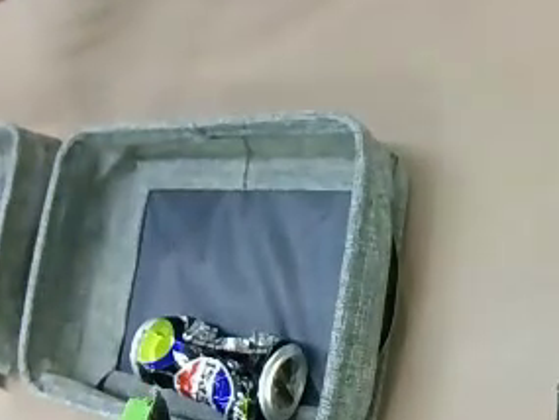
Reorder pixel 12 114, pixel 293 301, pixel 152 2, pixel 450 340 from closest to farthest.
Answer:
1. pixel 450 340
2. pixel 293 301
3. pixel 152 2
4. pixel 12 114

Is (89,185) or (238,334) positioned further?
(89,185)

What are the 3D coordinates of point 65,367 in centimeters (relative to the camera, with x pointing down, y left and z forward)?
(13.4, 18.5, 58.4)

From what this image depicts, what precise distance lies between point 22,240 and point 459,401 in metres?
0.39

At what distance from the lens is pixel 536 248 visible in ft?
1.47

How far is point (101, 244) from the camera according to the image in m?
0.62

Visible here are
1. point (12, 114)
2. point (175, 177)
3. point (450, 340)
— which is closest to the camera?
point (450, 340)

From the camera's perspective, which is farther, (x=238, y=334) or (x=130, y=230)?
(x=130, y=230)

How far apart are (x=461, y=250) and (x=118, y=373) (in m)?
0.30

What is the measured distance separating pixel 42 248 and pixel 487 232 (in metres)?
0.35

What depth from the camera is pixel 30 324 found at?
0.56 meters

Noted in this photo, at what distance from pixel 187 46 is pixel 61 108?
0.576ft

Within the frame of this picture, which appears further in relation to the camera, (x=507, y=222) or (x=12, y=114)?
(x=12, y=114)

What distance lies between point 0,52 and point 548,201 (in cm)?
70.1

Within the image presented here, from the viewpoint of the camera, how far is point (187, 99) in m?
0.65

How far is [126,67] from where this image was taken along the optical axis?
0.71m

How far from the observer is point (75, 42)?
77.2cm

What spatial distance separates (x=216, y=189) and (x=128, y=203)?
0.310 ft

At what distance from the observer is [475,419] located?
44.0 centimetres

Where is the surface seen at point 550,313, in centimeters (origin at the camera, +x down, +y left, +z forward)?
(6.6, -17.3, 43.1)

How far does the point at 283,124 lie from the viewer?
1.586 feet

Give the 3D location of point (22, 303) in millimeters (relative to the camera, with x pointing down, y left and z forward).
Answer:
(83, 233, 611)

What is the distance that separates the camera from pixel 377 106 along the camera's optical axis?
21.25 inches
